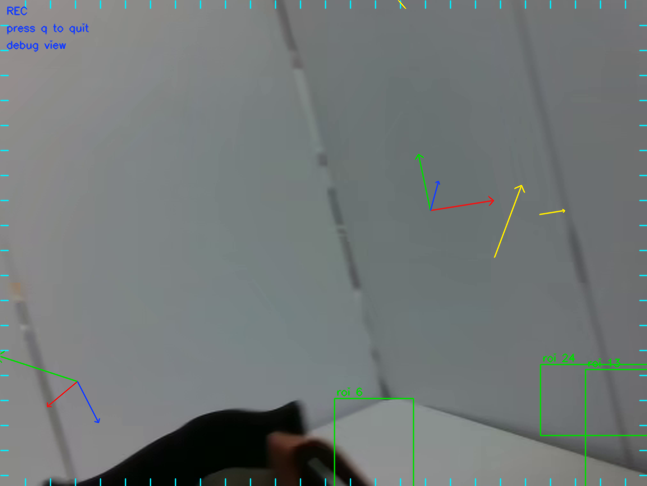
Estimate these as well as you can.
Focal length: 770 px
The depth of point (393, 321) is 98 cm.
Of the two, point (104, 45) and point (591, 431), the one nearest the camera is point (591, 431).
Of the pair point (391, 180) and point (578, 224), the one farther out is point (391, 180).
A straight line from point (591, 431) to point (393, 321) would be 31 cm long.
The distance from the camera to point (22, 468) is 85 cm.
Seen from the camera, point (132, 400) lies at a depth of 90 cm.
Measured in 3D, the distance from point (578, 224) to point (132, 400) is 54 cm.
